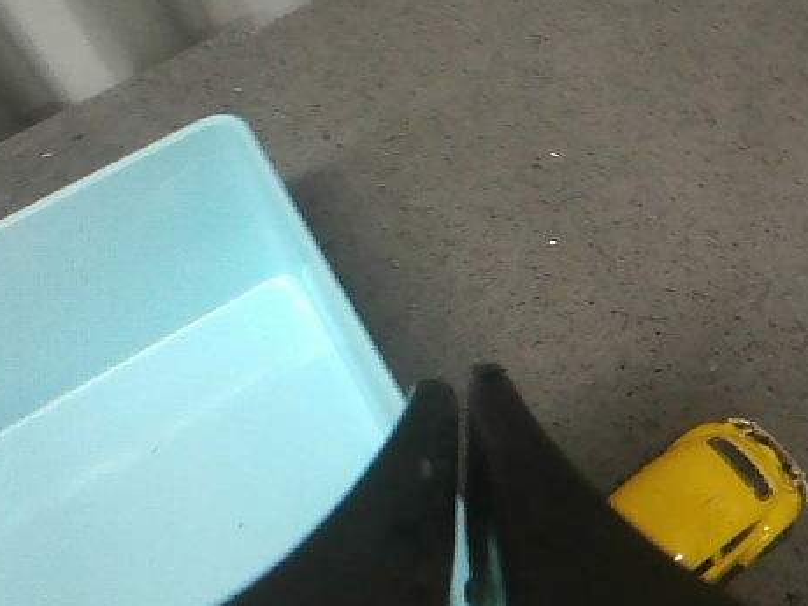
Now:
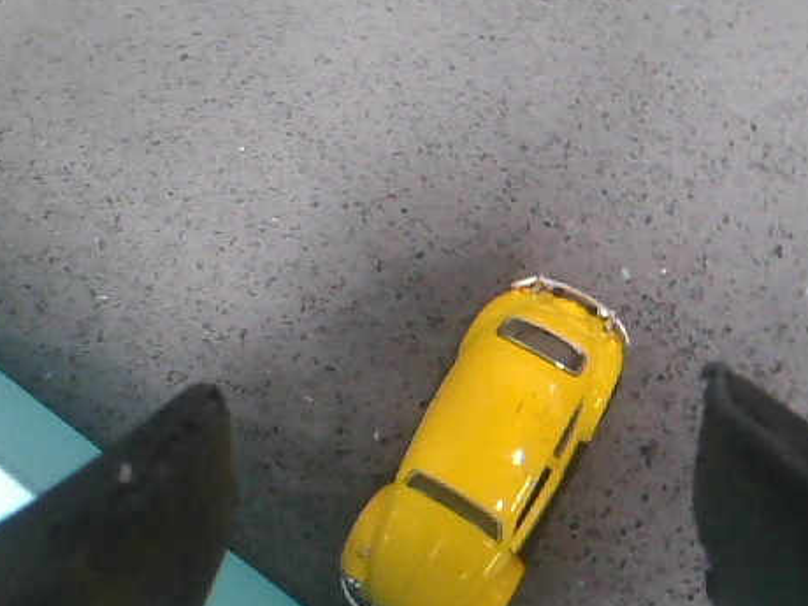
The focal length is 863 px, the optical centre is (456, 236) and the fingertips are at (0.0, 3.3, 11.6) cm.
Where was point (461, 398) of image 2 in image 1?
[663, 475]
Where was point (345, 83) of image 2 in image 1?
[647, 225]
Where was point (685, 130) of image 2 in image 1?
out of view
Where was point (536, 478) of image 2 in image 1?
[702, 560]
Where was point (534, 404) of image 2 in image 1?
[721, 504]
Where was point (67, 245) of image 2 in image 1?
[405, 260]
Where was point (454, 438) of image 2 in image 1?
[649, 500]
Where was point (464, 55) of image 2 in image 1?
[748, 239]
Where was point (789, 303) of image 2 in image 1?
out of view
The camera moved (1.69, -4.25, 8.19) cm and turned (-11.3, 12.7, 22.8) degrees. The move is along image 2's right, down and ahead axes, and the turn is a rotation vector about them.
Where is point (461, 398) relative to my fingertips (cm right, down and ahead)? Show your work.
Match in image 1: (663, 475)
Lens distortion: small
With the camera's turn undone = (663, 475) rotated by (11.3, -12.7, -22.8) degrees = (508, 242)
Shift in y = 242 - 398 = -156 px
Pixels from centre = 242 - 236 = 6 px
Depth = (focal length × move down - pixels from centre × move ahead) / shift = (863 × (-4.25) - 6 × 8.19) / (-156) = (-3667.75 - 49.14) / (-156) = -3716.89 / (-156) = 23.8 cm
Right of the camera = (x - centre x) × depth / focal length = (461 - 456) × 23.8 / 863 = 0.1 cm
Down from the camera = (y - centre y) × depth / focal length = (398 - 236) × 23.8 / 863 = 4.5 cm
Offset = (right, down, depth) - fingertips = (0.1, 4.5, 23.8) - (0.0, 3.3, 11.6) = (0.1, 1.2, 12.2) cm
Would the fingertips close on that exact spot? no
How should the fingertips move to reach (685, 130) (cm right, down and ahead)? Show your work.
Match in image 1: out of view, so can't triangulate
Depth by eye ≈ 29.4 cm
Right of the camera = (x - centre x) × depth / focal length = (685 - 456) × 29.4 / 863 = 7.8 cm
Down from the camera = (y - centre y) × depth / focal length = (130 - 236) × 29.4 / 863 = -3.6 cm
Offset = (right, down, depth) - fingertips = (7.8, -3.6, 29.4) - (0.0, 3.3, 11.6) = (7.8, -6.9, 17.8) cm
Would the fingertips close on that exact spot? no
